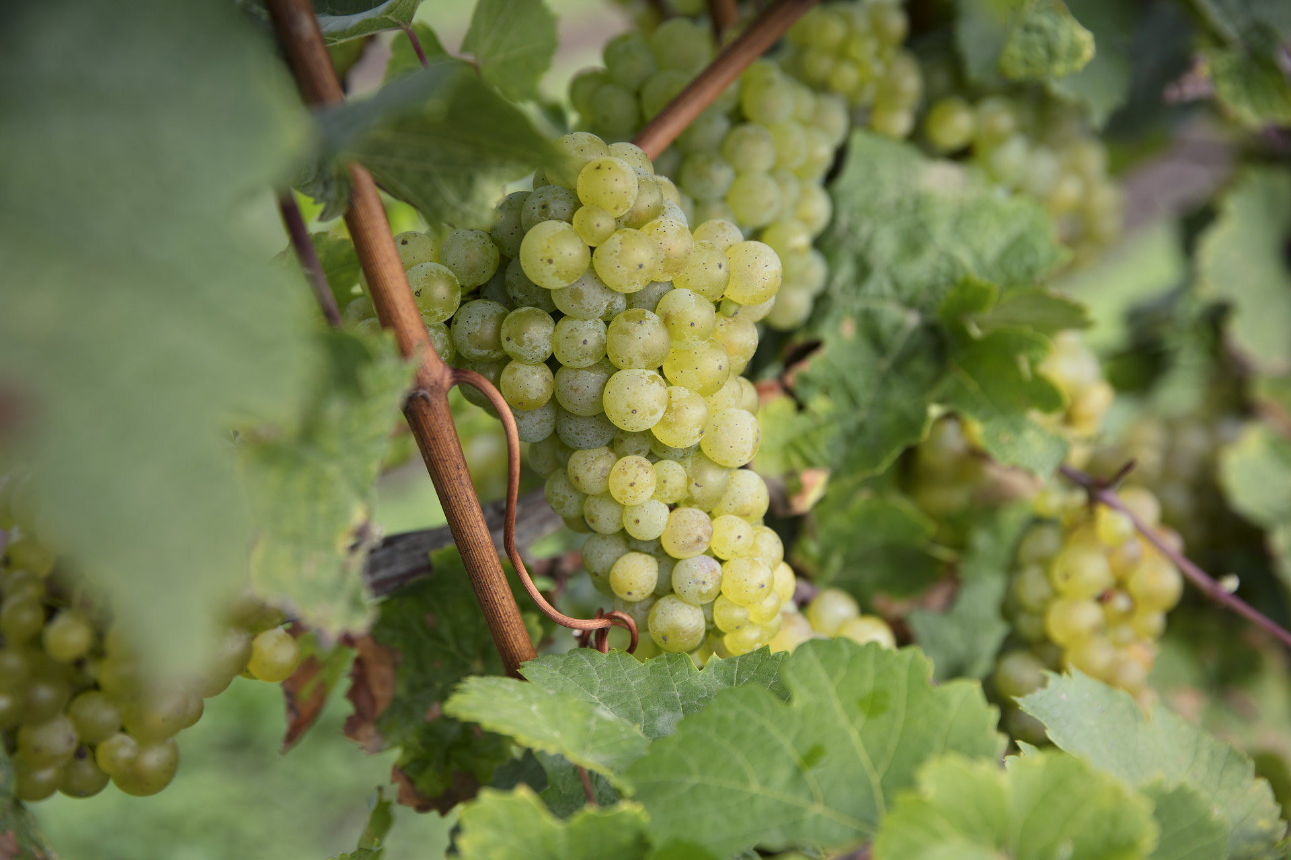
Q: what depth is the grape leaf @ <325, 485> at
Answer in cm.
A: 24.9 cm, roughly.
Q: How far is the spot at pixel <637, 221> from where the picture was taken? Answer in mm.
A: It's about 307 mm away.
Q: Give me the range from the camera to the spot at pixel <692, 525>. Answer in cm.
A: Close to 33.0 cm.
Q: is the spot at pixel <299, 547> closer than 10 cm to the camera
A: No.
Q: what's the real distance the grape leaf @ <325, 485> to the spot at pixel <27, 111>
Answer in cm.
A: Straight line: 9.0 cm.
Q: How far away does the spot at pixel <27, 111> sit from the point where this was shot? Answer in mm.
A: 212 mm.
